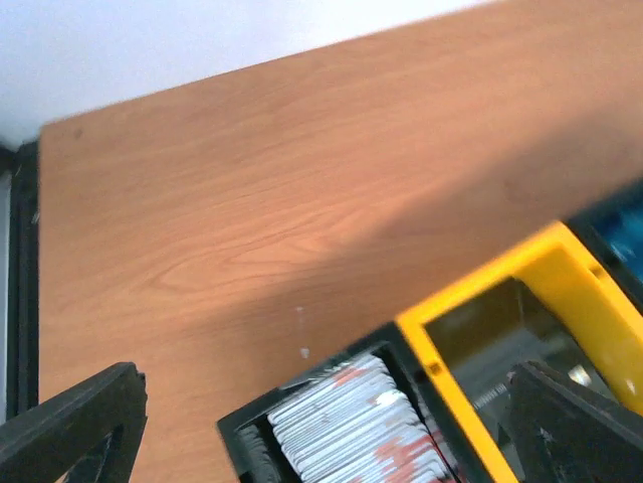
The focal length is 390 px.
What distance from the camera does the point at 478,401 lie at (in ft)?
0.846

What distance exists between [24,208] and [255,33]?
288 mm

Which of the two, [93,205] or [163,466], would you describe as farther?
[93,205]

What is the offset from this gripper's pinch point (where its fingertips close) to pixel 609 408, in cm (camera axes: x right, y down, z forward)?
(4.9, -0.6, -2.8)

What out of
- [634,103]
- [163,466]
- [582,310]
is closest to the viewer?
[582,310]

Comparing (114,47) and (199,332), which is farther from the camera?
(114,47)

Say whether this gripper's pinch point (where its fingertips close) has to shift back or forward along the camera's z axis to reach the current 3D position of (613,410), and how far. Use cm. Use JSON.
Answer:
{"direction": "back", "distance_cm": 2.8}

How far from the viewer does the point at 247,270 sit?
0.331 metres

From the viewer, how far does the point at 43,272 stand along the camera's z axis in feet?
1.146

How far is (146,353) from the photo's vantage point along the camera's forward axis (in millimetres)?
318

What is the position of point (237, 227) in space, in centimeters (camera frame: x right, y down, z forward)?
(-7.0, -1.3, 34.3)

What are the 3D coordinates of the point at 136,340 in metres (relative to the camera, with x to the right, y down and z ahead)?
(-0.150, 0.081, 0.323)

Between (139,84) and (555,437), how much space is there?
17.01 inches

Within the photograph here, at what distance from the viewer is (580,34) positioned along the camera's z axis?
36.5cm

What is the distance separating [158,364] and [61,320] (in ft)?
0.324

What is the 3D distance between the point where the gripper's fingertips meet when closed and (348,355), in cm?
14.4

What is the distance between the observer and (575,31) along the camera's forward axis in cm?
36.7

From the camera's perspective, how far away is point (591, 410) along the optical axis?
0.218ft

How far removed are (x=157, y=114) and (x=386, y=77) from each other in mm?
227

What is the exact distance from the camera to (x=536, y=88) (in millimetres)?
354

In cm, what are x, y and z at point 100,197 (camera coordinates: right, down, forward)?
(-20.4, -4.2, 36.7)

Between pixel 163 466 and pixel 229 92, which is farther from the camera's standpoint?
pixel 229 92

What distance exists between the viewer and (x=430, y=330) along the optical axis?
0.288 metres

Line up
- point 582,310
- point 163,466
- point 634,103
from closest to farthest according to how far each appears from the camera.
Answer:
point 582,310, point 163,466, point 634,103

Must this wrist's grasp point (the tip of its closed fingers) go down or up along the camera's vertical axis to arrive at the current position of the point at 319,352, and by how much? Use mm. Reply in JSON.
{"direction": "down", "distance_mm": 50}

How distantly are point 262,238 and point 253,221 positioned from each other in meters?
0.018

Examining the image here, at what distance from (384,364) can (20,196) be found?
0.395m
